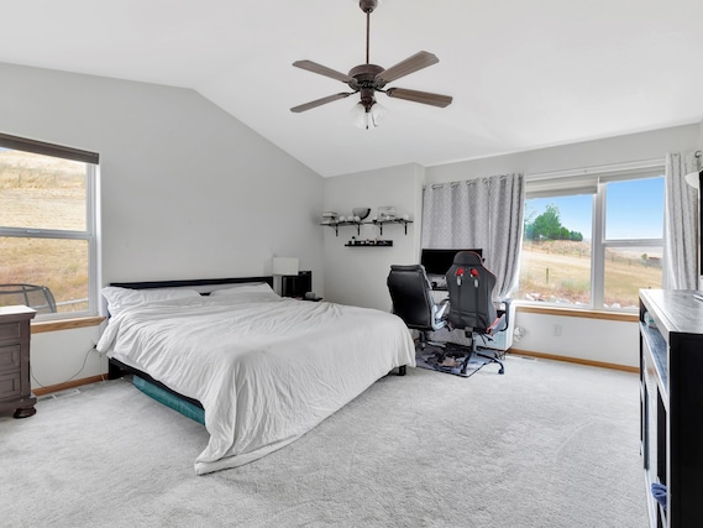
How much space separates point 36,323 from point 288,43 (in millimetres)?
3272

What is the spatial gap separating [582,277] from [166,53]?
4.86 m

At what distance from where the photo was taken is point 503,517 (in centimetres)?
162

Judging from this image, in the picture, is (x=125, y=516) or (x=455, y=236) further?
(x=455, y=236)

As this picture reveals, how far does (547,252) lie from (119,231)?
4.80 metres

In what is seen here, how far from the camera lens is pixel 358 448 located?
2171 millimetres

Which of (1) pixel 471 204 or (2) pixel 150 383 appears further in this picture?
(1) pixel 471 204

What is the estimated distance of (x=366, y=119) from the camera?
245 centimetres

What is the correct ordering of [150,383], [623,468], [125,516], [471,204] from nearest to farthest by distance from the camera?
1. [125,516]
2. [623,468]
3. [150,383]
4. [471,204]

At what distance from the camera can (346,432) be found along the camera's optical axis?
2.36 metres

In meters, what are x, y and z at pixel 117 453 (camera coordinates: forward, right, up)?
(2.07, -1.39, -1.12)

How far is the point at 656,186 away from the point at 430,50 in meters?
2.82

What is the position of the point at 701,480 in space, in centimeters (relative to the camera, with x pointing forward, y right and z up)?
(88, 86, -53)

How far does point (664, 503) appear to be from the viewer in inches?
42.6

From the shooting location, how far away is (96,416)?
2561 millimetres

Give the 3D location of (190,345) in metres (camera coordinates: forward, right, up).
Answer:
(2.30, -1.06, -0.54)

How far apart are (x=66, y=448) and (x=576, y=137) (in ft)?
17.0

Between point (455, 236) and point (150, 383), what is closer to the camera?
point (150, 383)

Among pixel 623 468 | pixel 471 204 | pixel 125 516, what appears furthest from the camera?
pixel 471 204

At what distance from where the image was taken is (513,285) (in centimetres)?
428

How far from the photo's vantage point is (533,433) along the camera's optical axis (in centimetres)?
241

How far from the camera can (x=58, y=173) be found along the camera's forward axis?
3.20 m

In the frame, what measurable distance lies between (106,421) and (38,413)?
0.59m
